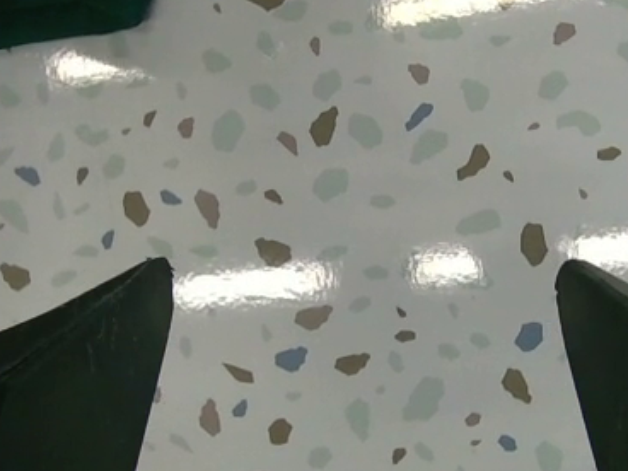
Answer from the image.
1. Please tell me the depth of pixel (2,384) as seen from the camera.
a. 15.2 centimeters b. 8.6 centimeters
b
2. Camera distance of pixel (251,383)?
a. 36.3 centimeters b. 69.7 centimeters c. 9.9 centimeters d. 18.9 centimeters
a
3. Tell me how far into the scene pixel (340,354) sits, measured from the camera.
a. 34.7 centimeters b. 16.7 centimeters
a
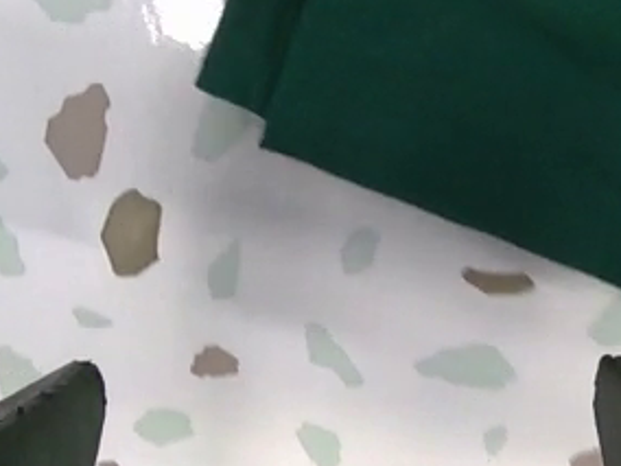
4. Please tell me the depth of pixel (114,173) as seen from the camera.
a. 33.4 centimeters b. 17.4 centimeters
b
5. Camera distance of pixel (167,340)?
a. 19.1 centimeters b. 33.0 centimeters
a
6. Tell me how far into the scene pixel (427,246) sits, measured from the camera.
a. 16.8 centimeters b. 10.9 centimeters c. 39.9 centimeters d. 25.9 centimeters
a
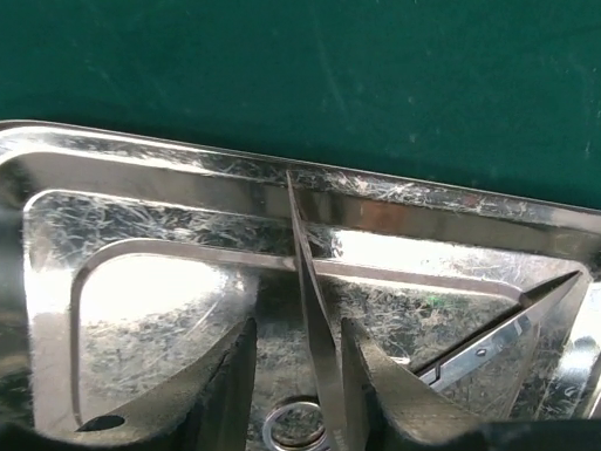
7. Please tell me the depth of pixel (464,347) as seen from the camera.
a. 16.9 centimeters b. 35.4 centimeters c. 74.5 centimeters
a
8. Camera distance of pixel (108,49)?
a. 13.0 centimeters b. 2.9 centimeters c. 6.1 centimeters d. 27.5 centimeters
a
9. Tell me how far into the scene pixel (216,191) sits, measured from the camera.
a. 95.3 centimeters b. 14.4 centimeters c. 27.1 centimeters d. 50.8 centimeters
b
